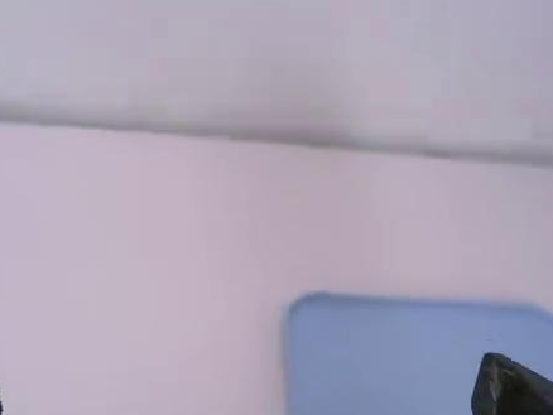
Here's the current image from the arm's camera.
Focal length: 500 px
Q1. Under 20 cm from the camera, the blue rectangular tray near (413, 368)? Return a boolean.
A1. False

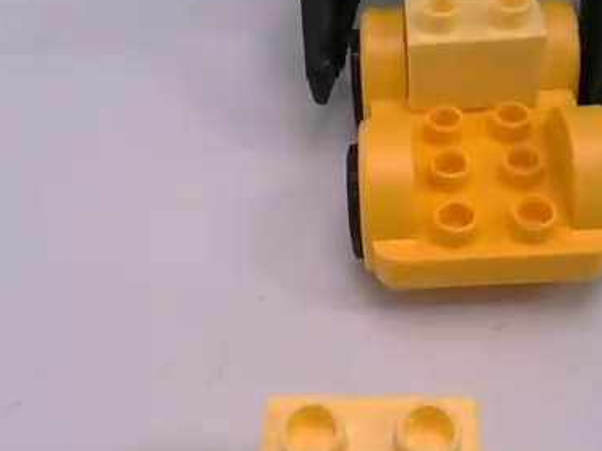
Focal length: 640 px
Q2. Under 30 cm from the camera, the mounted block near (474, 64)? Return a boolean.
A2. True

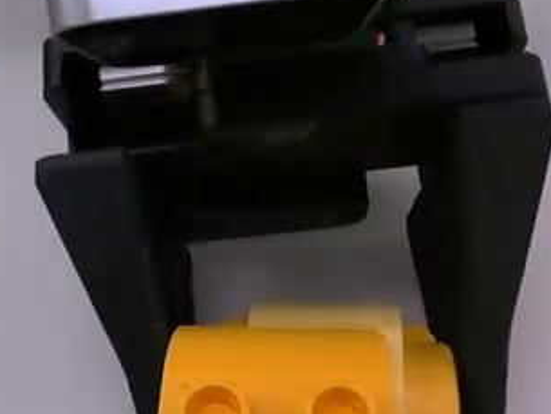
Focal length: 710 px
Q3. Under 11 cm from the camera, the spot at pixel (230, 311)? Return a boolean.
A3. False

